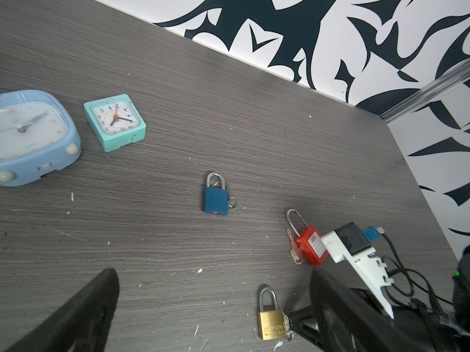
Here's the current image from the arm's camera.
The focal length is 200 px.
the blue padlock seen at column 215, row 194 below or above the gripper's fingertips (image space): above
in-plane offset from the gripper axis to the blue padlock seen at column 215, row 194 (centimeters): right: 1; down: 8
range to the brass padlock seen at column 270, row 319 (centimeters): 25
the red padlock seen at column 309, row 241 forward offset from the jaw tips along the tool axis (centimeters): 17
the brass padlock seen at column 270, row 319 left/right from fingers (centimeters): right: 8
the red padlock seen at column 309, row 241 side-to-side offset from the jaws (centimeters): right: 16
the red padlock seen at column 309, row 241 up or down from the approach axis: down
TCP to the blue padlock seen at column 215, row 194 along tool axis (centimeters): 19
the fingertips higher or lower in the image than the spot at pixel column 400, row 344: higher
